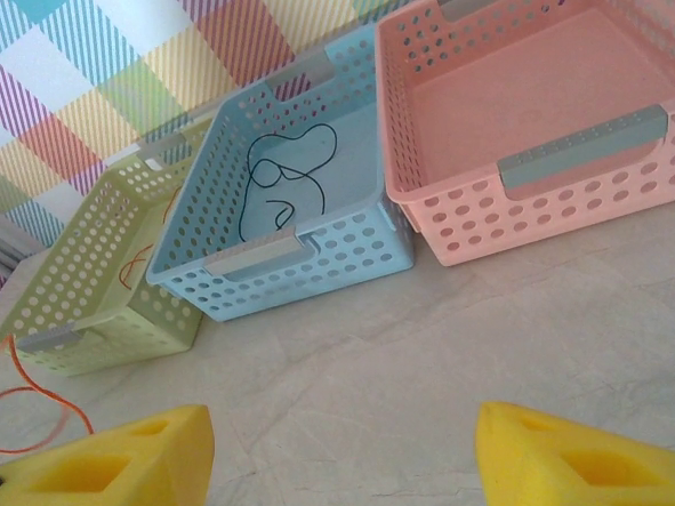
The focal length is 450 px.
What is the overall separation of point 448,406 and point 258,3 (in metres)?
0.472

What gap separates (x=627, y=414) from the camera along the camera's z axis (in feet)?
0.713

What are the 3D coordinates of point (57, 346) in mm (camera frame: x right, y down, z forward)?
(-262, 88, 415)

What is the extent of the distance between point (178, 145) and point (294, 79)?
0.175 metres

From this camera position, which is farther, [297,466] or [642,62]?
[642,62]

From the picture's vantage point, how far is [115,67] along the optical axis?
0.571 meters

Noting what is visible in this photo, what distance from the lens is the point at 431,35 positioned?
46.4 cm

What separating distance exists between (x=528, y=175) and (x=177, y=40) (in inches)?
18.70

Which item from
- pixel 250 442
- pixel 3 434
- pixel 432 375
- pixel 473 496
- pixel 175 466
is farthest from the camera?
pixel 3 434

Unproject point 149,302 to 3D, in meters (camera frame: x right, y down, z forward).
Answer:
(-0.158, 0.041, 0.374)

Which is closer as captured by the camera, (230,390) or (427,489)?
(427,489)

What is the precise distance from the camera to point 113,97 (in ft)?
1.977

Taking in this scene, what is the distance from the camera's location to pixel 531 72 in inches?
16.52

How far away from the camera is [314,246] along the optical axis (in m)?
0.314

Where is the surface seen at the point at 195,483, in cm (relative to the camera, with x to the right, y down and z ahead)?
(-2.7, 4.5, 8.6)

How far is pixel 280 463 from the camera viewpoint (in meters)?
0.293

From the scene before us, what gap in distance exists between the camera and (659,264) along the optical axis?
255mm

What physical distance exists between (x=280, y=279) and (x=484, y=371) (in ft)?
0.543

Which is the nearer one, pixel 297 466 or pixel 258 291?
pixel 297 466

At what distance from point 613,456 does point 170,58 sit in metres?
0.616

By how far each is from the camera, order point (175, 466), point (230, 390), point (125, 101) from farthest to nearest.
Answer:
point (125, 101)
point (230, 390)
point (175, 466)

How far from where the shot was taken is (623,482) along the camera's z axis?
0.068 metres

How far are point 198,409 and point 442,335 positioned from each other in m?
0.229
